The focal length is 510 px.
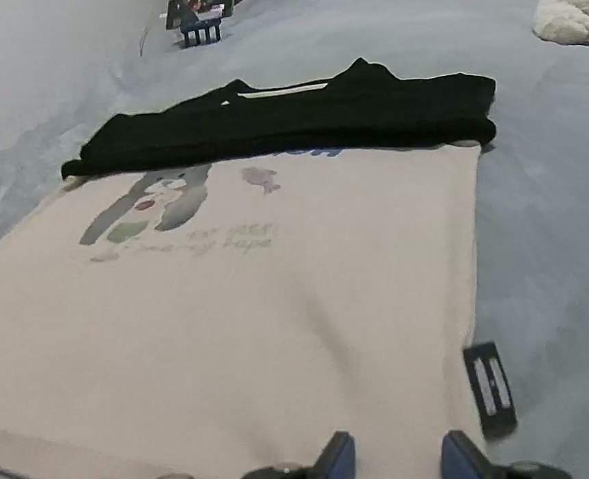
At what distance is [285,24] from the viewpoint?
1.014 metres

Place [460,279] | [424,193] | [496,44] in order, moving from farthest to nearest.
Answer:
[496,44] → [424,193] → [460,279]

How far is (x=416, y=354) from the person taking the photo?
191 mm

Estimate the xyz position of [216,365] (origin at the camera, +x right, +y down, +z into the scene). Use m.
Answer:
(-0.035, 0.053, 0.215)

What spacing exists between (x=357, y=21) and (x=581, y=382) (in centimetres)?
86.3

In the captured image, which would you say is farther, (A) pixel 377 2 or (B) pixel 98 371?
(A) pixel 377 2

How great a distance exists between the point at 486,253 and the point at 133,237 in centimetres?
23.2

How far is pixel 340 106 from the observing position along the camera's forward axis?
1.425 feet

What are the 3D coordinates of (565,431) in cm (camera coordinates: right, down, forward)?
(9.3, 6.5, 14.9)

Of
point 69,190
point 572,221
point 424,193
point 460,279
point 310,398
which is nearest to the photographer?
point 310,398

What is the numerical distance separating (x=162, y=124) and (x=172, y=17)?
0.700 meters

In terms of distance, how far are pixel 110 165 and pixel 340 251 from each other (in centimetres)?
29.5

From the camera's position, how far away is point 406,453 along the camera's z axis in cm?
15.5

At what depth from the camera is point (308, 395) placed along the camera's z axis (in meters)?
0.188

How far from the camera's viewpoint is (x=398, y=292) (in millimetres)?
228

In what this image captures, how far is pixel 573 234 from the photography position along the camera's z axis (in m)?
0.245

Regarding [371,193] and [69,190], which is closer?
[371,193]

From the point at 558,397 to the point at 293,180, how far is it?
0.773ft

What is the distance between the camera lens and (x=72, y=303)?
11.51 inches

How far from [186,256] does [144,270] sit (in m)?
0.028

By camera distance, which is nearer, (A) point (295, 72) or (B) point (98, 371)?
(B) point (98, 371)

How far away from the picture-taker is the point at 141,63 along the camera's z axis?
3.186 feet

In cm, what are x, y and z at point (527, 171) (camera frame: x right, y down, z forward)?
(15.0, -4.9, 31.0)
